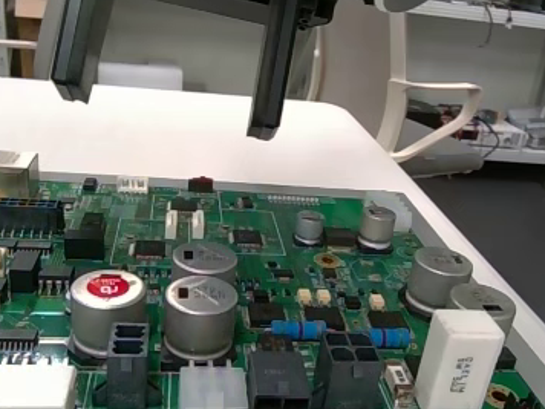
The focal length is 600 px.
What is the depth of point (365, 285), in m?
0.20
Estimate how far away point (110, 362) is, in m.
0.13
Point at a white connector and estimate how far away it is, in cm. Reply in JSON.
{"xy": [210, 400], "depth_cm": 12.5}
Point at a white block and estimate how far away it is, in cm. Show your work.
Location: (455, 362)
Edge pixels: (421, 356), (492, 375)
Size in the image = √((492 - 421)² + (375 - 356)²) = 73 px
True size ≈ 1.6 cm
Distance = focal length × true size / size in the image = 600 × 1.6 / 73 = 13.2 cm
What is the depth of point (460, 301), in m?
0.16
